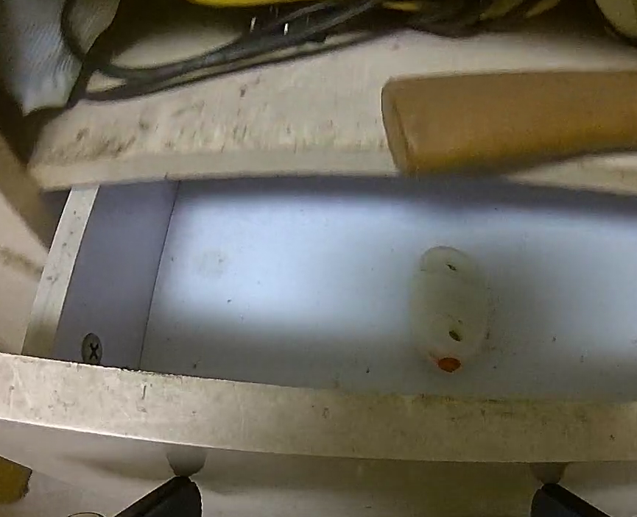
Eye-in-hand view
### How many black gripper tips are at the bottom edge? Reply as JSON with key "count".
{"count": 2}

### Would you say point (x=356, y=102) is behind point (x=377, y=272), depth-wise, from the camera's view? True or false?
False.

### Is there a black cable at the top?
Yes, a black cable is visible at the top.

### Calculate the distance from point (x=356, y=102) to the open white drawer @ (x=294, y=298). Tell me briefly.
I get 91 mm.

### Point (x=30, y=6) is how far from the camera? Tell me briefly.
I'd say 152 mm.

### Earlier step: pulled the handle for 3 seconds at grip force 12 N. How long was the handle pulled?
3 seconds

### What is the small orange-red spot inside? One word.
Drawer

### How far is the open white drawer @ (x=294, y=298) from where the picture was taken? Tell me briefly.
About 228 mm from the camera.

